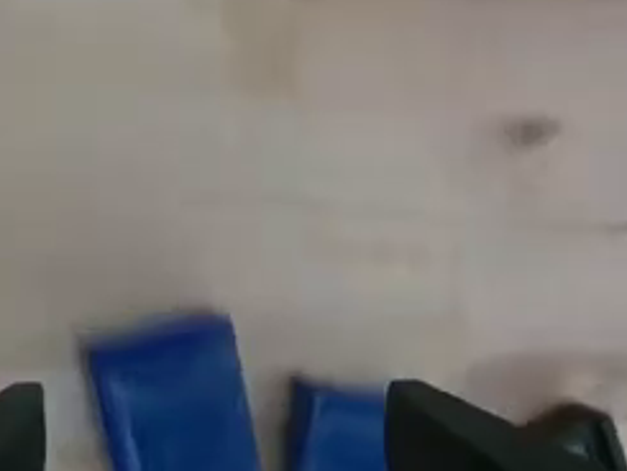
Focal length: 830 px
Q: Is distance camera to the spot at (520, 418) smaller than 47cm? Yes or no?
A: Yes.
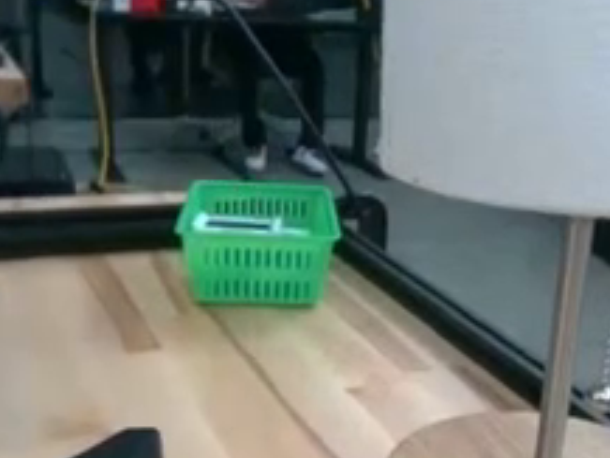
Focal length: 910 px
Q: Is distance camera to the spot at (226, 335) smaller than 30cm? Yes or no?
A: No.
